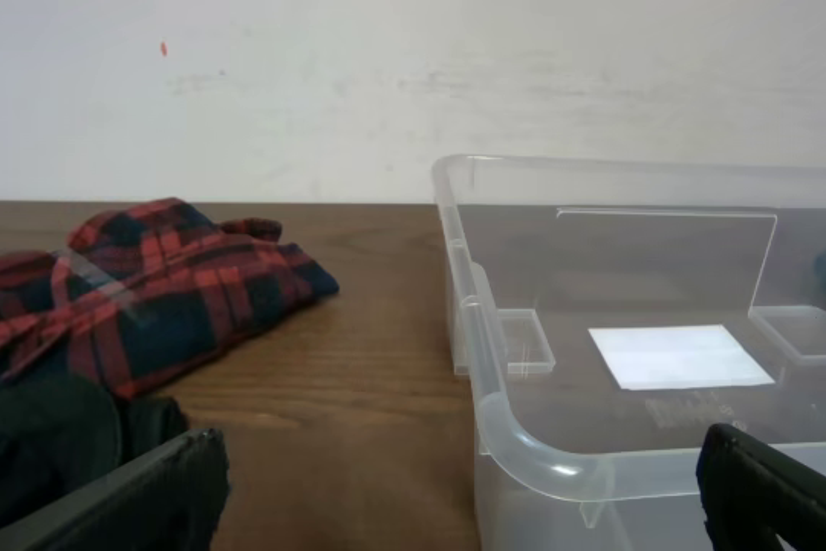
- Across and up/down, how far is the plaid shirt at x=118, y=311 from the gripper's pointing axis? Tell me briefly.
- Move the gripper 21.9 centimetres left and 9.0 centimetres down.
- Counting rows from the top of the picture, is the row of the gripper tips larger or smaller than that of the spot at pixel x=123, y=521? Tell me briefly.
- The row number is smaller for the gripper tips.
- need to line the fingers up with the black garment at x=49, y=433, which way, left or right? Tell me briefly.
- My answer: left.
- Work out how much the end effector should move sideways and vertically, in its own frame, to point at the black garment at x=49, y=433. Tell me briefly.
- It's 19.7 centimetres left and 10.2 centimetres down.
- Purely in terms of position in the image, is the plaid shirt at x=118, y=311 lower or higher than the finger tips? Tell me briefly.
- The plaid shirt at x=118, y=311 is higher in the image.
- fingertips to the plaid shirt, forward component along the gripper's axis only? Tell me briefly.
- Approx. 20.9 centimetres.
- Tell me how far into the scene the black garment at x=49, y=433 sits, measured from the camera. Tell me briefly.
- About 24.0 centimetres from the camera.
